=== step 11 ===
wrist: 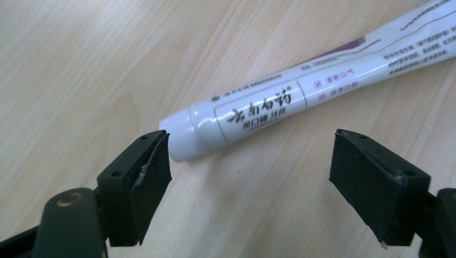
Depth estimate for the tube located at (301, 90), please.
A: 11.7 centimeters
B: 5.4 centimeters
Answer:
A
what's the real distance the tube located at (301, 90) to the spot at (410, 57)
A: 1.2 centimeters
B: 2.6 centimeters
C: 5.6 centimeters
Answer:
C
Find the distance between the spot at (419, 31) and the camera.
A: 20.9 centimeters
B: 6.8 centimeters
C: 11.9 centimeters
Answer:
C
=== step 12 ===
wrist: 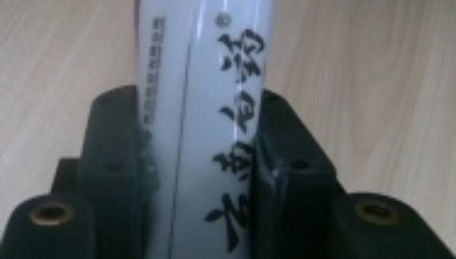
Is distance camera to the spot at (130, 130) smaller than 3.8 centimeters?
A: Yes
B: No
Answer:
B
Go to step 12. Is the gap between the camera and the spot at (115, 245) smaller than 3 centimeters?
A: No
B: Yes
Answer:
A
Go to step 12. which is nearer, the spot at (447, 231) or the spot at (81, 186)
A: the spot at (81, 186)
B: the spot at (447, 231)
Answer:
A
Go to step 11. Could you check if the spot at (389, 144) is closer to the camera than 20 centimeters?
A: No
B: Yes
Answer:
B
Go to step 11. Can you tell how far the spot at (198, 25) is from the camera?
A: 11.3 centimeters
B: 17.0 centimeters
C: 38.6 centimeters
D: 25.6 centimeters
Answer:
B
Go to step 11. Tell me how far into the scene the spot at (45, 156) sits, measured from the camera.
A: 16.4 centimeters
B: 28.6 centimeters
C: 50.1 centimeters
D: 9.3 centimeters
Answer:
A
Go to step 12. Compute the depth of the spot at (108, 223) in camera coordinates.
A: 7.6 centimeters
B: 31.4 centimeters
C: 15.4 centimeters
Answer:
A
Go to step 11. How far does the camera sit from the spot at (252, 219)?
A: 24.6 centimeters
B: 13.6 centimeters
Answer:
B
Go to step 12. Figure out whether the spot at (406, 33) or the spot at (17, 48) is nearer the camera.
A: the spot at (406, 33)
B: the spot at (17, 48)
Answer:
B
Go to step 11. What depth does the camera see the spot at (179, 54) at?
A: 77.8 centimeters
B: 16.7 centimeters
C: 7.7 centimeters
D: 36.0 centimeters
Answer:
B
